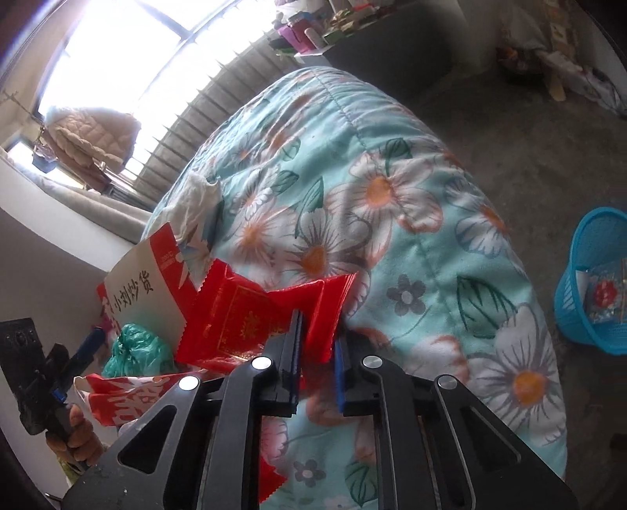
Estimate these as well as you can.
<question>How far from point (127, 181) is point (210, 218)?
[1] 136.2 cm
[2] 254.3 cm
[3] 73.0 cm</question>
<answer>2</answer>
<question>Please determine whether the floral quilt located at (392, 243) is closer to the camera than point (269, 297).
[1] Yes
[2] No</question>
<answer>1</answer>
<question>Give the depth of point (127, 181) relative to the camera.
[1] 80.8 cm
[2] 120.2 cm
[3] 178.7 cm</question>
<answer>3</answer>
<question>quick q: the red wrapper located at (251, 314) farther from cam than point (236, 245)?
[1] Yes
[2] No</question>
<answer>2</answer>
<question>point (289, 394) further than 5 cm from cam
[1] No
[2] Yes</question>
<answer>2</answer>
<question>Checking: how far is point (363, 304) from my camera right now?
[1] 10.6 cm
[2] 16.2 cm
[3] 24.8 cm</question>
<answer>1</answer>
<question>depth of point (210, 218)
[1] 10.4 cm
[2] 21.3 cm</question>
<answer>2</answer>
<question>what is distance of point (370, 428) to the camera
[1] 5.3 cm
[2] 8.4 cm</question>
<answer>2</answer>
